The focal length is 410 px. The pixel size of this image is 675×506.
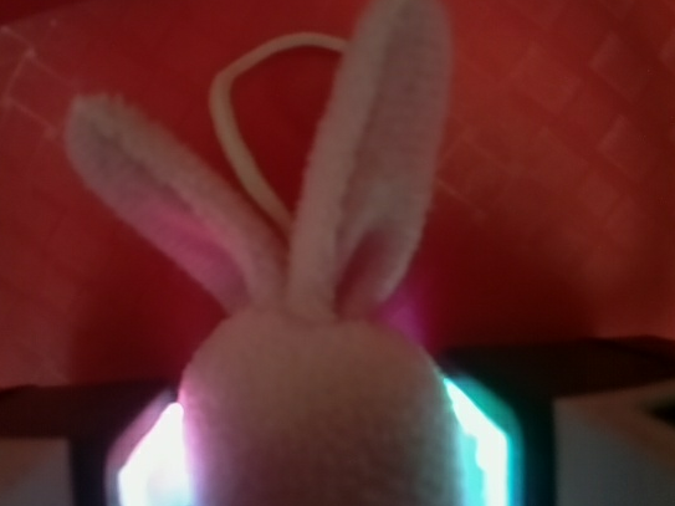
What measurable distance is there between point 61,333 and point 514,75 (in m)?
0.074

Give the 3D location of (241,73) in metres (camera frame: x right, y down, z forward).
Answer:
(-0.012, -0.023, 0.051)

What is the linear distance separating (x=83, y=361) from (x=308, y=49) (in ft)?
0.185

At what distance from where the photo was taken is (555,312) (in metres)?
0.060

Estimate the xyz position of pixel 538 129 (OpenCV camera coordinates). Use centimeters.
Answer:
(2.6, -1.6, 5.4)

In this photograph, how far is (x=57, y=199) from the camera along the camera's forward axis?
2.12 inches

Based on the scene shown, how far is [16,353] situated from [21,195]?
26 mm

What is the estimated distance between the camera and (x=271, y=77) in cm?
5.1

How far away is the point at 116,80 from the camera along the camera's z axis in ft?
0.166

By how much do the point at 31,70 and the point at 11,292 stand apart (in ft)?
0.108

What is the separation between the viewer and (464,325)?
0.197 ft

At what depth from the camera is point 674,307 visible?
0.197ft

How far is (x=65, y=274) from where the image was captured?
0.057m

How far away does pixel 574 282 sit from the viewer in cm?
5.9

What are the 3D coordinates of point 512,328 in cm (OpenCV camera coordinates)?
(2.5, 1.1, 6.0)

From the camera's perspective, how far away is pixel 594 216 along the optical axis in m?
0.057

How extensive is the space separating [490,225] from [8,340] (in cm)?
7.5
